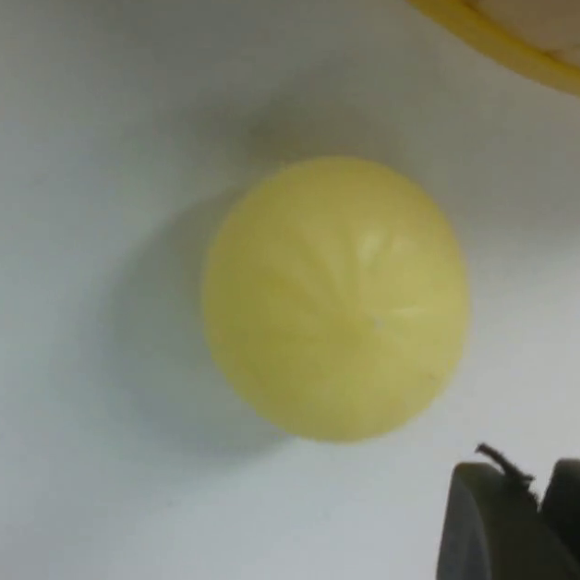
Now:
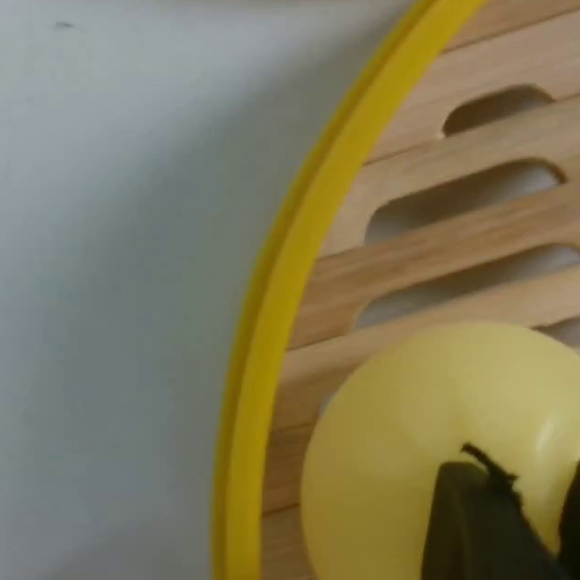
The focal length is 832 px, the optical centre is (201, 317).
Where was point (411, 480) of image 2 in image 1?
moved
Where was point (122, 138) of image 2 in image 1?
out of view
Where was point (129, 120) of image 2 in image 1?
out of view
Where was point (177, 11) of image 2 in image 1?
out of view
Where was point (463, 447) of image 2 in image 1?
moved
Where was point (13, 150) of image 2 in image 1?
out of view
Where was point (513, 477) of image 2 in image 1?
on the gripper
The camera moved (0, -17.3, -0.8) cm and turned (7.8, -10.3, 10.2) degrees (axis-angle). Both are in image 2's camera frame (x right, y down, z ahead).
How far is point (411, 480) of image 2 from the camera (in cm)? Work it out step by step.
Match in image 1: it moved, so can't triangulate
Estimated depth ≈ 11.5 cm
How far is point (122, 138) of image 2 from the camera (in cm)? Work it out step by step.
Match in image 1: out of view, so can't triangulate
Estimated depth ≈ 17.7 cm
